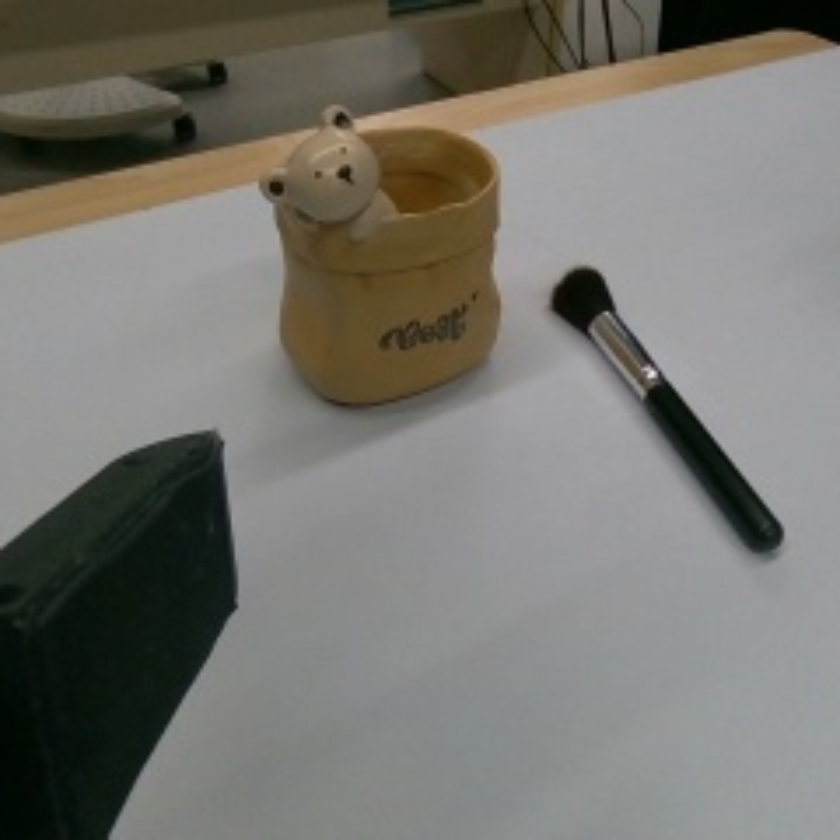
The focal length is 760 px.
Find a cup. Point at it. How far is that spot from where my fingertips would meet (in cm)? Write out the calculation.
Where the fingertips would meet: pixel (552, 471), depth ≈ 11.4 cm
Cup: pixel (393, 271), depth ≈ 24.9 cm
Ahead = object depth - fingertip depth = 24.9 - 11.4 = 13.5 cm
Right of the fingertips ≈ -4.0 cm
Down from the fingertips ≈ -5.6 cm
Straight-line distance = sqrt(ahead^2 + right^2 + down^2) = sqrt(13.5^2 + (-4.0)^2 + (-5.6)^2) = 15.2 cm
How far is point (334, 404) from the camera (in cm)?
29.0
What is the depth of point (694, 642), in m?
0.221
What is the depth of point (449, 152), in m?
0.284
